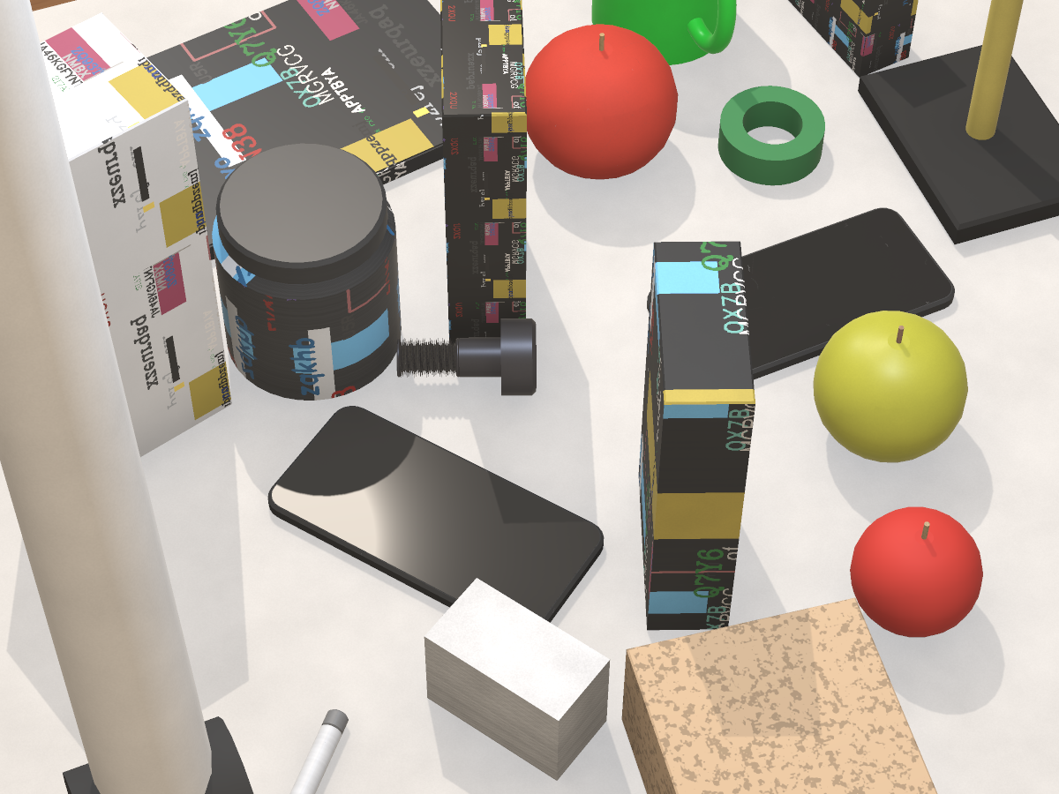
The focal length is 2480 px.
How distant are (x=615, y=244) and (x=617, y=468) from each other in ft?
0.476

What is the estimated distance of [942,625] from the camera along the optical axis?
1111 millimetres

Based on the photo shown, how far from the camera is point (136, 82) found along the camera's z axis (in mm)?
1062

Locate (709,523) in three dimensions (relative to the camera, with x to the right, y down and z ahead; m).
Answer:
(0.078, 0.055, 1.074)

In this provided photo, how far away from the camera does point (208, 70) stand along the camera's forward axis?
1353 mm

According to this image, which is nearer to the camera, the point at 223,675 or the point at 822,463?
the point at 223,675

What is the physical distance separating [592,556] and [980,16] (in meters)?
0.438

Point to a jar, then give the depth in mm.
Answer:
(307, 272), 1147 mm

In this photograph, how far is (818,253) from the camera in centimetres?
127.5

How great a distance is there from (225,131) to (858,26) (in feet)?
1.137

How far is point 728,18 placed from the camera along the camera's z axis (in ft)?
4.281

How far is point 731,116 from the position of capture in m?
1.321

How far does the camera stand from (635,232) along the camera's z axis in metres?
1.294

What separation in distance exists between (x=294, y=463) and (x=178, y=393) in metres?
0.065

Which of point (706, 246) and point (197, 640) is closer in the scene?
point (706, 246)

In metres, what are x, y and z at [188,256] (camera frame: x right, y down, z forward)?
(-0.155, -0.064, 1.125)

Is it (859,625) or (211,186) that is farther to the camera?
(211,186)

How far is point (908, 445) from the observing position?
1.165 meters
